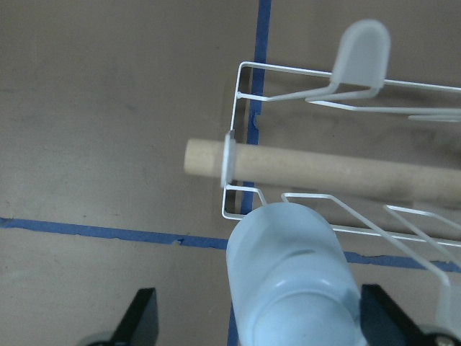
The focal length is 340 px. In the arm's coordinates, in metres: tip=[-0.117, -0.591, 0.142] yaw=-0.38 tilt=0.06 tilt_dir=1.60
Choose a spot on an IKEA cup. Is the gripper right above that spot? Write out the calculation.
IKEA cup: at (288, 274)
Going straight down, the gripper lands at: (256, 293)
Offset right in the image ≈ 0.014 m
Offset up in the image ≈ 0.014 m
Image right, in the arm's axes = (cos(yaw), sin(yaw)) = (cos(-0.38), sin(-0.38)) = (0.929, -0.371)
Image up, in the arm's axes = (-sin(yaw), cos(yaw)) = (0.371, 0.929)
Move = offset right * image right + offset up * image up = 0.014 * (0.929, -0.371) + 0.014 * (0.371, 0.929) = (0.018, 0.008) m
New position = tip + move = (-0.117, -0.591) + (0.018, 0.008) = (-0.099, -0.583) m
Distance to move = sqrt(0.018^2 + 0.008^2) = 0.01970 m
Lined up (within 0.02 m)? 0.01970 < 0.02, so yes
